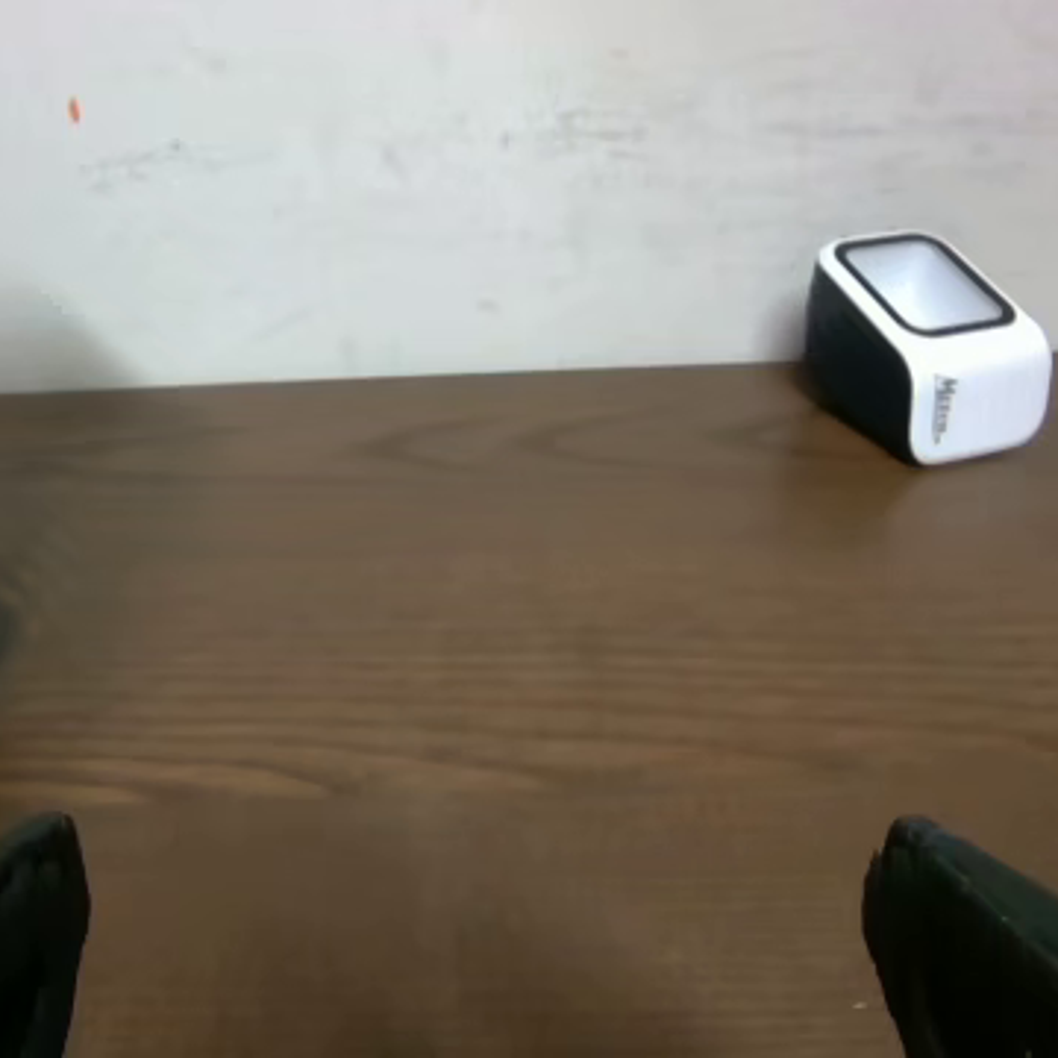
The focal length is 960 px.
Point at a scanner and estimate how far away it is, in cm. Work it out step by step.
Location: (933, 351)
Opposite edges: (812, 277), (1039, 429)
Apparent span = sqrt((1039 - 812)^2 + (429 - 277)^2) = 273 px
Actual span: about 14.1 cm
Distance from the camera = focal length * actual span / apparent span = 960 * 14.1 / 273 = 49.6 cm
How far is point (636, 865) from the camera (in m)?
0.291
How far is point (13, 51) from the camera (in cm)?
51.4
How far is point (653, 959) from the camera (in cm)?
26.4
